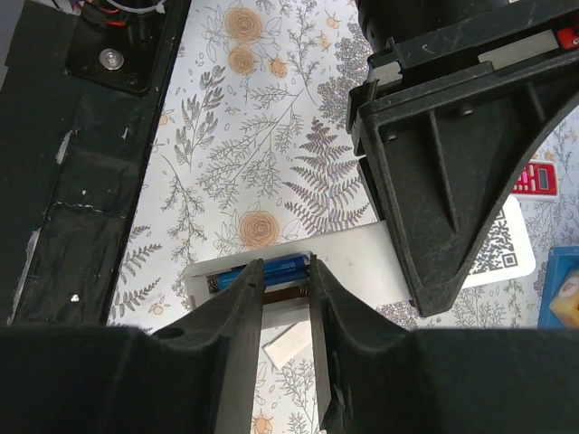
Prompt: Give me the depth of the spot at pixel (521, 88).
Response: 13.0cm.

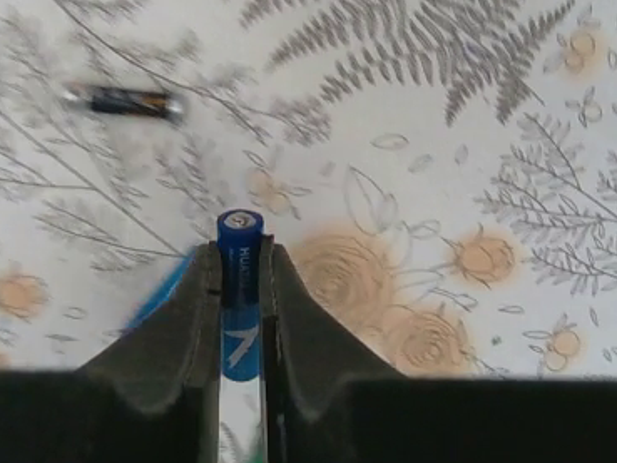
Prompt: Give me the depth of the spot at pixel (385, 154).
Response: 23.9cm.

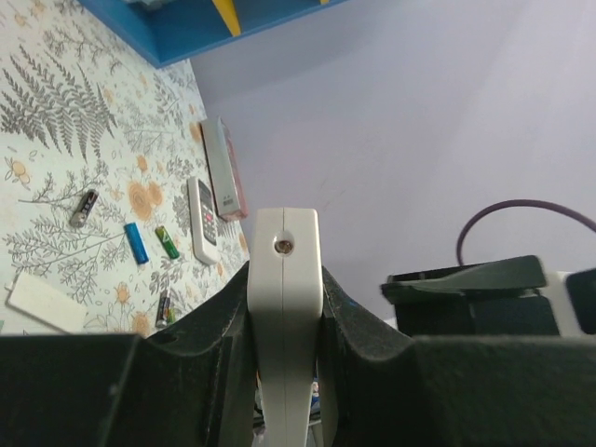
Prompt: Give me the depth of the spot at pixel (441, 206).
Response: 77.4cm.

